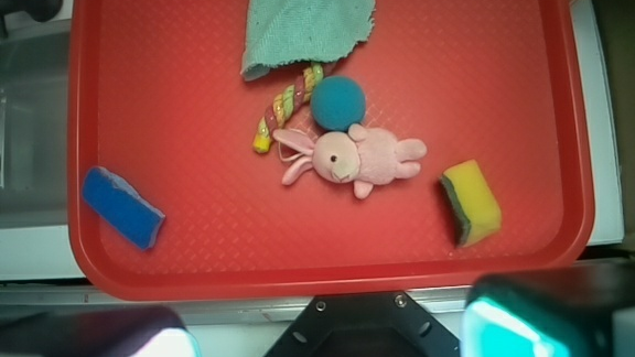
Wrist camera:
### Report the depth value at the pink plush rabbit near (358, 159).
27.7 centimetres

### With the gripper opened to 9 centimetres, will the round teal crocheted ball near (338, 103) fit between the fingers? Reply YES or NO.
YES

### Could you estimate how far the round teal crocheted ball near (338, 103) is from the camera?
27.8 centimetres

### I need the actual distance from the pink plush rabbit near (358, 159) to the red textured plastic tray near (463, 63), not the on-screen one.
12.4 centimetres

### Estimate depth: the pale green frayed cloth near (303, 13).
27.4 centimetres

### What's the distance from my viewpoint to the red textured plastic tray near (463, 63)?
29.9 centimetres

